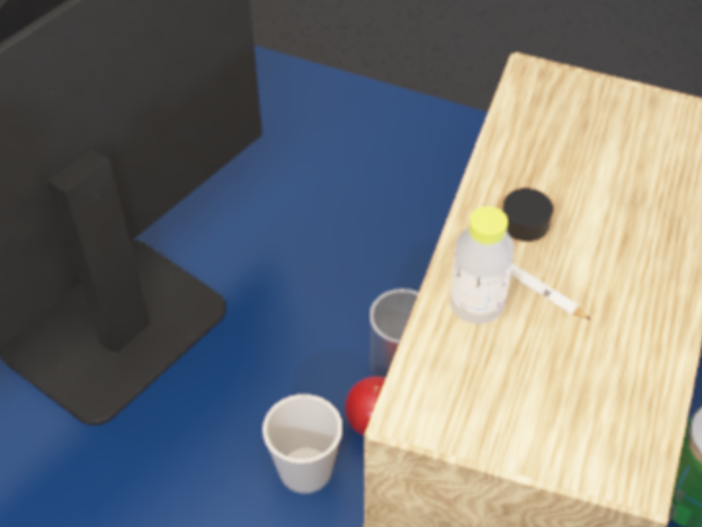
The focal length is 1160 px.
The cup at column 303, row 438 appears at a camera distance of one hundred twenty-five centimetres.
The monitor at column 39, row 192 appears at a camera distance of one hundred thirteen centimetres.
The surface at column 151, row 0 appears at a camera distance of one hundred twelve centimetres.
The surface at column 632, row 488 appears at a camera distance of ninety-one centimetres.
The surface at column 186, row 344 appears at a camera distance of one hundred thirty-four centimetres.
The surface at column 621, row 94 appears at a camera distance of one hundred nineteen centimetres.
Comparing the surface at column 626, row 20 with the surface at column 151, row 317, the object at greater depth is the surface at column 626, row 20.
